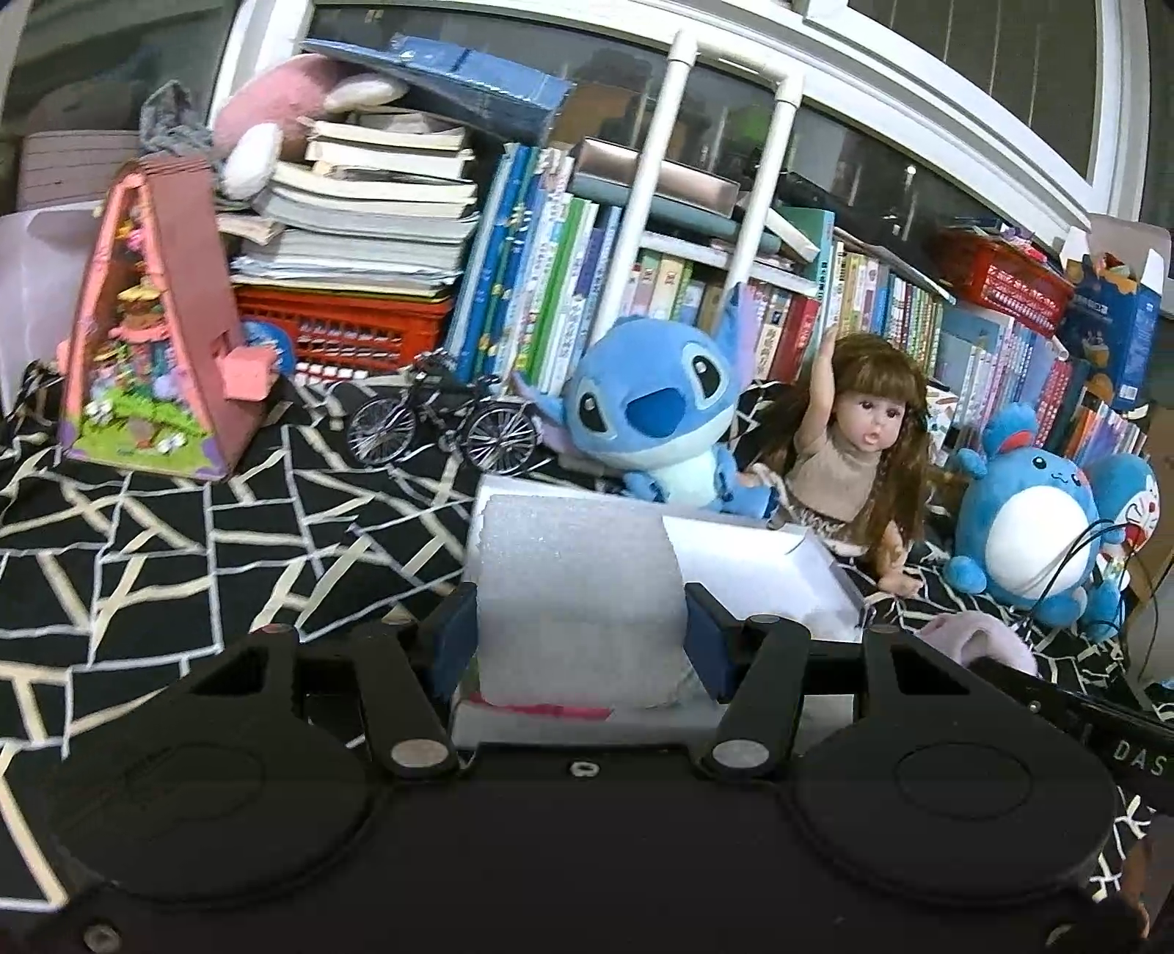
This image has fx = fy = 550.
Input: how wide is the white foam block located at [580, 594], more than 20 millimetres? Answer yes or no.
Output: yes
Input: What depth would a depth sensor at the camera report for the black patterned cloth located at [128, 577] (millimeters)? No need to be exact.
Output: 240 millimetres
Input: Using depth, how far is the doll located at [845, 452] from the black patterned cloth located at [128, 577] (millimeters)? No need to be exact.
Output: 581 millimetres
